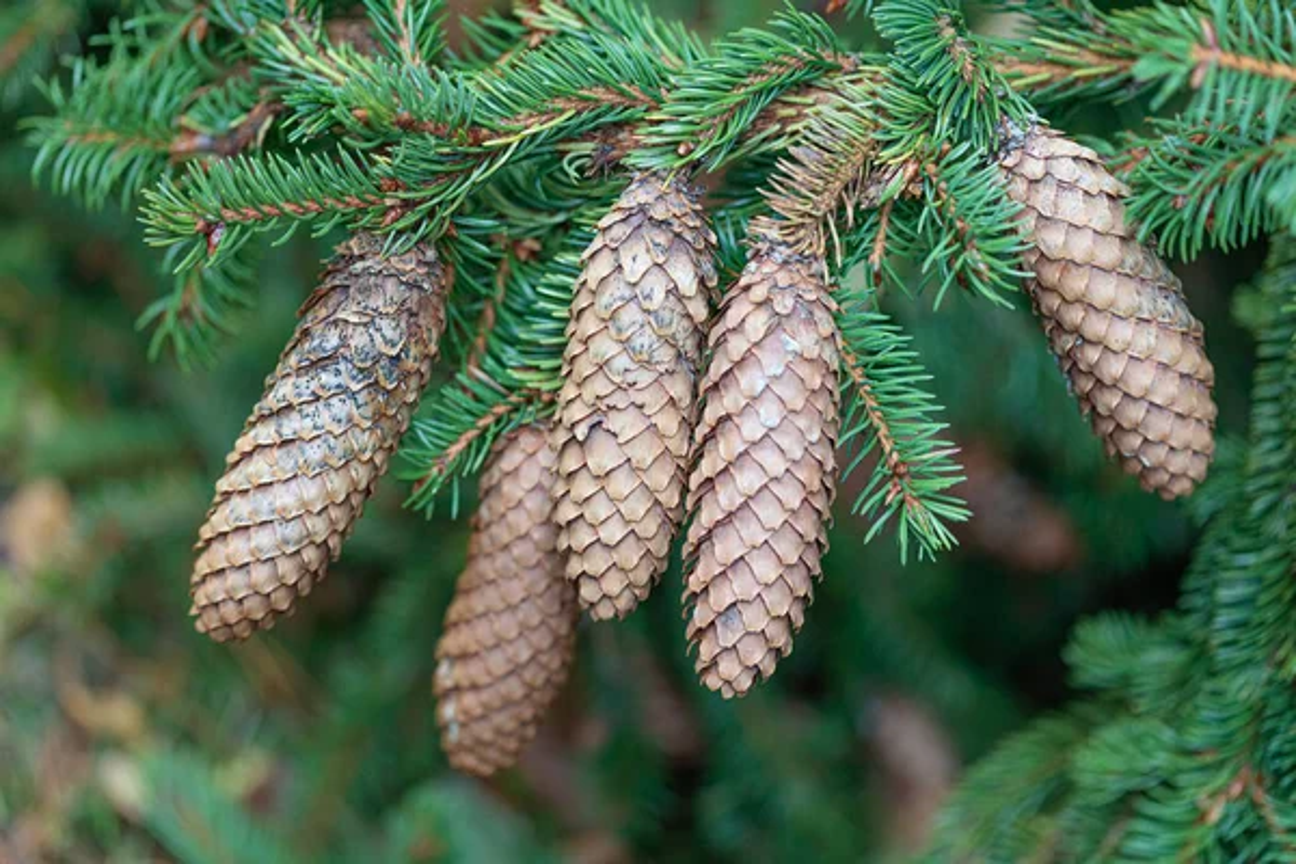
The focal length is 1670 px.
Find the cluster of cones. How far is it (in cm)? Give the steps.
Location: (659, 439)
Opposite edges: (201, 551), (1186, 309)
Apparent size = sqrt((1186 - 201)^2 + (551 - 309)^2) = 1014 px
Real size: about 25.7 cm
Distance = focal length * real size / apparent size = 1670 * 25.7 / 1014 = 42.3 cm
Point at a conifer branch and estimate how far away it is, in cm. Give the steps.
Location: (895, 433)
Opposite edges: (854, 290), (929, 556)
Apparent size = sqrt((929 - 854)^2 + (556 - 290)^2) = 276 px
Real size: about 7.2 cm
Distance = focal length * real size / apparent size = 1670 * 7.2 / 276 = 43.6 cm
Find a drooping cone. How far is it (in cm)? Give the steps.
Location: (763, 469)
Opposite edges: (733, 694), (785, 249)
Apparent size = sqrt((785 - 733)^2 + (694 - 249)^2) = 448 px
Real size: about 10.9 cm
Distance = focal length * real size / apparent size = 1670 * 10.9 / 448 = 40.6 cm
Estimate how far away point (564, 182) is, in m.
0.48
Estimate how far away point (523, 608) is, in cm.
46.9
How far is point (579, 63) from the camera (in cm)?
44.3
